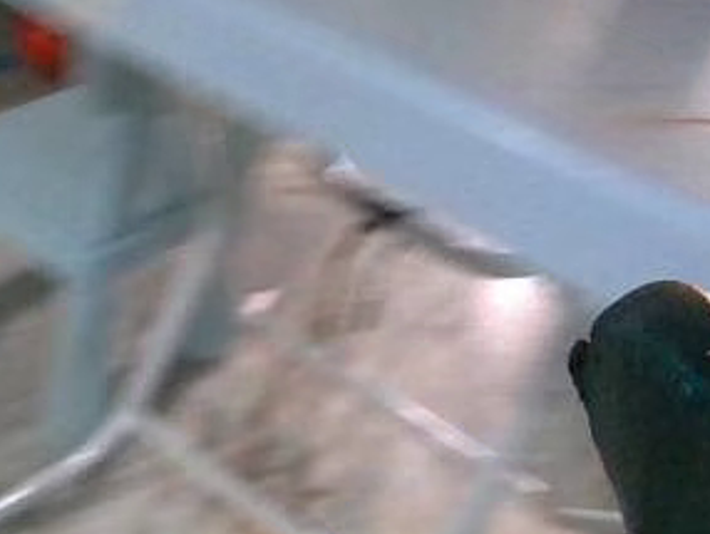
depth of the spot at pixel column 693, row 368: 9 centimeters.
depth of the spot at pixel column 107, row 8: 41 centimeters.
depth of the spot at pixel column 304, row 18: 37 centimeters.
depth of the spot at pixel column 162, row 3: 40 centimeters.
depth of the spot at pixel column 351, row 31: 37 centimeters.
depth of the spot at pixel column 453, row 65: 36 centimeters.
